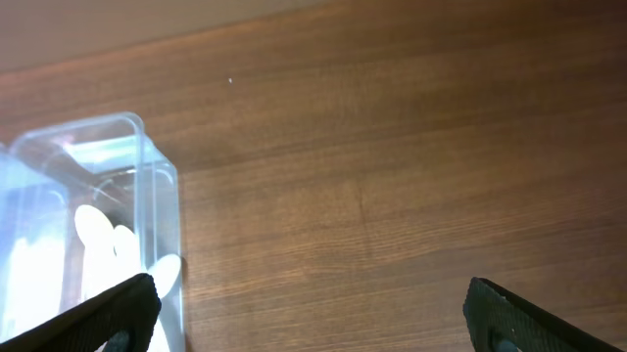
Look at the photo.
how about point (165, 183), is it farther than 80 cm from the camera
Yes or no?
No.
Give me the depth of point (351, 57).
I'd say 44.4 cm.
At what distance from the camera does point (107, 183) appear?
Approximately 39.0 cm.
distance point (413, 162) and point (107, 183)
~37.5 cm
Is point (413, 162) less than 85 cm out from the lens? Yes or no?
Yes.
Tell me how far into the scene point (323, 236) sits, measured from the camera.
35.2 cm from the camera.
